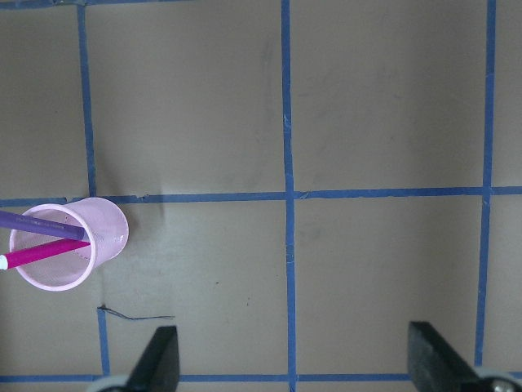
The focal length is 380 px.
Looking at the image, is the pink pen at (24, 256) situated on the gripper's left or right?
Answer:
left
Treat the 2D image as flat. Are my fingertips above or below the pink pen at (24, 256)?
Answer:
below
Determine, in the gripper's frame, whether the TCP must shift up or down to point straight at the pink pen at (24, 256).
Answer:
down
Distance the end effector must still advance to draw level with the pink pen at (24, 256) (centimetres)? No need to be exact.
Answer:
22 centimetres
